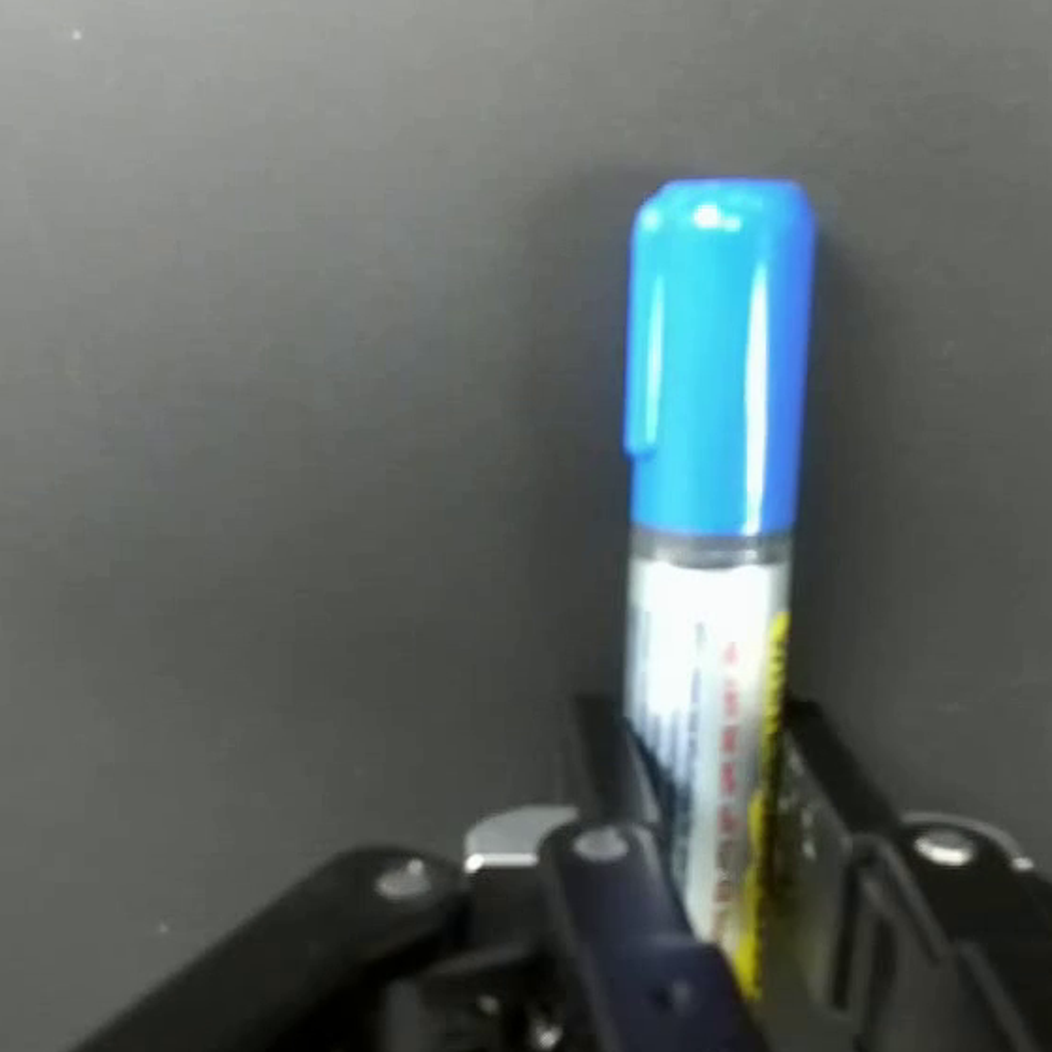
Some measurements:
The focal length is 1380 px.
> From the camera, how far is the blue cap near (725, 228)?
14.0cm.
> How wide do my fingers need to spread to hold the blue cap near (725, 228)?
1.8cm.
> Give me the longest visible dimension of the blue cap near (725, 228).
3.6cm.
